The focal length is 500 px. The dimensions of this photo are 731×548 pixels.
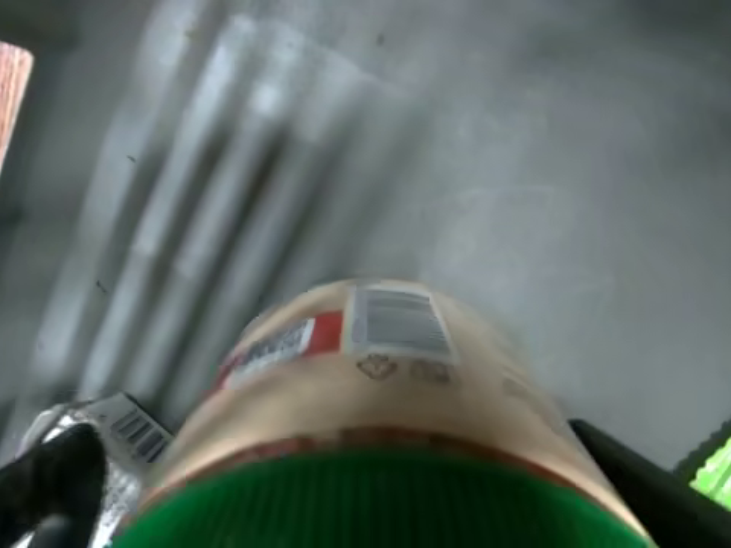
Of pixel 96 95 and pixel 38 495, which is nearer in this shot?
pixel 38 495

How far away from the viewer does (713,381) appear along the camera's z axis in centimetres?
10.4

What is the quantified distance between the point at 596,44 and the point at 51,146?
0.105 meters

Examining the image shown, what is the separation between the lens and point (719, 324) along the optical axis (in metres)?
0.102

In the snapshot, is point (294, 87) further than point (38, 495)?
Yes

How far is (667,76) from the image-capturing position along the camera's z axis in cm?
9.3

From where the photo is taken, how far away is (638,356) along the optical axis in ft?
0.340

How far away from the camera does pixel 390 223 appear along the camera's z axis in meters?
0.102

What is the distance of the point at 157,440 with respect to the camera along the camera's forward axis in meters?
0.110

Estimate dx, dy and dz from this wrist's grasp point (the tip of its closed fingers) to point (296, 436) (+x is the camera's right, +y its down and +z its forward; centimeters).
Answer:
(-0.1, -1.6, -4.1)

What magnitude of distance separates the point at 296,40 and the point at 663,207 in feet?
0.256

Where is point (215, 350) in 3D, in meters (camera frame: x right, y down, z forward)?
(-0.034, 0.017, 0.109)

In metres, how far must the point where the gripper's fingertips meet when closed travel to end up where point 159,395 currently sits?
0.045

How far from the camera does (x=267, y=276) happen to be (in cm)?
10.6

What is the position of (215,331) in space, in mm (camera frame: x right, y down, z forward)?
(-34, 13, 109)

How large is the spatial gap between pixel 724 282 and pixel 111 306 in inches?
5.01

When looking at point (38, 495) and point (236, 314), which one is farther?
point (236, 314)

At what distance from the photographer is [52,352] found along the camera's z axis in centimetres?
10.9

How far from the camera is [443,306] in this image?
9.5 centimetres

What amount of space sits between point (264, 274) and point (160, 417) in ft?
0.143

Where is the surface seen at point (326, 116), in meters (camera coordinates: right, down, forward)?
(-0.008, -0.031, 0.099)

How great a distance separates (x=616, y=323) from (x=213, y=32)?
0.099 m

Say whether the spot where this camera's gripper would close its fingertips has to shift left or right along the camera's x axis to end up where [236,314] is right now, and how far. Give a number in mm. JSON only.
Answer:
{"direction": "left", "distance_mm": 22}

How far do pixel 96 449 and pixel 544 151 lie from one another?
0.102 metres
